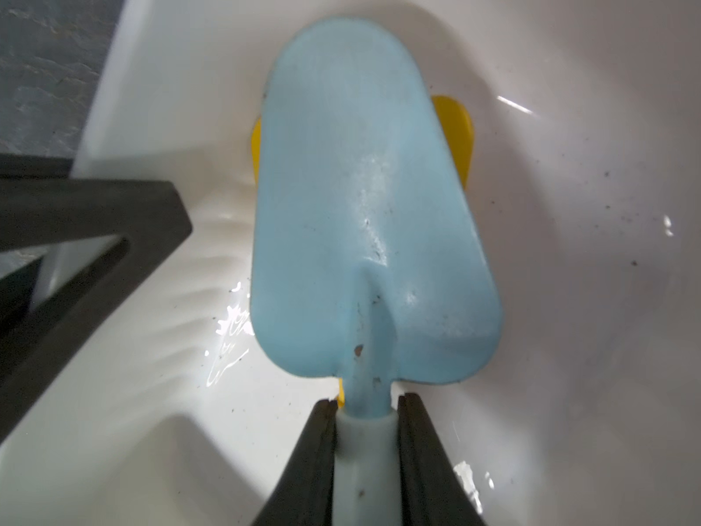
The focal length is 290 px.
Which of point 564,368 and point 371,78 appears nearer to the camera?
point 371,78

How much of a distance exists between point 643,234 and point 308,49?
12.7 centimetres

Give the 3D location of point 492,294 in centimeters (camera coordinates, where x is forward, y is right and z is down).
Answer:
(7.9, 3.9, 0.8)

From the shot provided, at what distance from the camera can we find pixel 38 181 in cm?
6.7

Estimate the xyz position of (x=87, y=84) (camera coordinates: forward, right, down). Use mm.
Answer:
(153, -130, -83)

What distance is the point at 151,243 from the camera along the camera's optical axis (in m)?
0.085

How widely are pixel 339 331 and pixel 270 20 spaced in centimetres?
8.6

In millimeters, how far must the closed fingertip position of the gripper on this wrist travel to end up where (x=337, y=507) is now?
25

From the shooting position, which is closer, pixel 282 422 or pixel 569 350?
pixel 569 350

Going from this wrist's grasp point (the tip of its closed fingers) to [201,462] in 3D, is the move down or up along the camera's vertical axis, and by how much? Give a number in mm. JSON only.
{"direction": "down", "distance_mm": 41}

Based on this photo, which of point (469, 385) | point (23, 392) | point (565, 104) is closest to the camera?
point (23, 392)

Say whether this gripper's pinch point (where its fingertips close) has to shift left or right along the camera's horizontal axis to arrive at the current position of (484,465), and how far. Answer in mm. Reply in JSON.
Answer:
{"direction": "right", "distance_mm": 53}

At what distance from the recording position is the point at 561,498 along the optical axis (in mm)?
122

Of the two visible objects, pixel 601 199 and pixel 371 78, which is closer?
pixel 371 78

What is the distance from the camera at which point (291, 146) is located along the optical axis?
0.278 feet

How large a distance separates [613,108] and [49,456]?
0.733ft

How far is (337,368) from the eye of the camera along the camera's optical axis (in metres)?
0.090

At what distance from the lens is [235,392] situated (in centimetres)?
14.2

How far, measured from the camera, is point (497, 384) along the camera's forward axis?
4.78 inches

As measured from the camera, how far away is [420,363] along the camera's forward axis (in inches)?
3.38

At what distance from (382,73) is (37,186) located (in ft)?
0.269

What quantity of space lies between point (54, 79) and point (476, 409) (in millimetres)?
253

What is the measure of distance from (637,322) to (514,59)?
102mm

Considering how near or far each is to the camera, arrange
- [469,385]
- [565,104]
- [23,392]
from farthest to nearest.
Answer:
[469,385]
[565,104]
[23,392]

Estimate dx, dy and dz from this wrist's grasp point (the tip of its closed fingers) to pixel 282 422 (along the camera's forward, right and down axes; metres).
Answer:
(0.042, -0.037, 0.019)

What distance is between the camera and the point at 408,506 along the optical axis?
74mm

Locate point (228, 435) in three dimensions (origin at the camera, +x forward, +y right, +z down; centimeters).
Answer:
(14.6, -5.7, 7.6)
